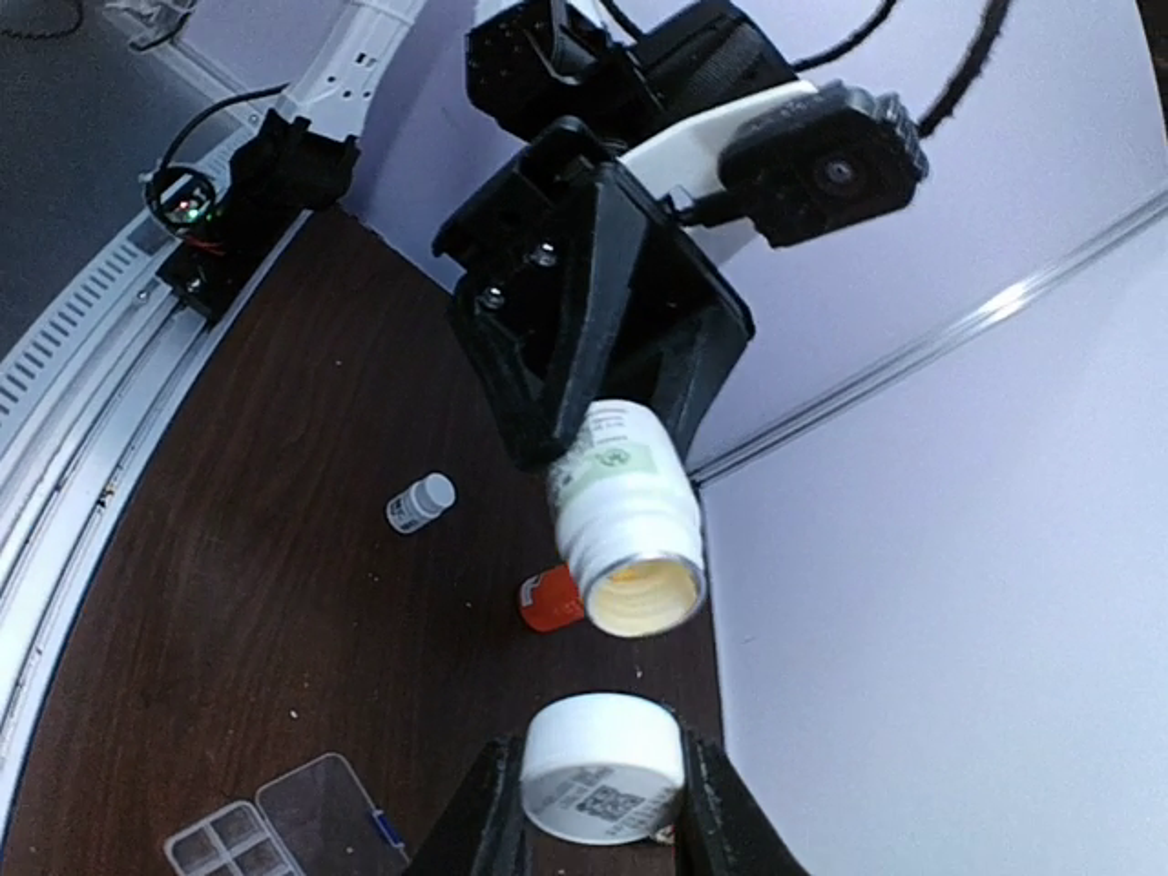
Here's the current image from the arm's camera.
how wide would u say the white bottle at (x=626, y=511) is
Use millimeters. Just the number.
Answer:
29
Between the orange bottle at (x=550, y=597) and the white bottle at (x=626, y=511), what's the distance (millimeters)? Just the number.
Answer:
448
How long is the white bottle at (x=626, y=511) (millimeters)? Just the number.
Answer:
46
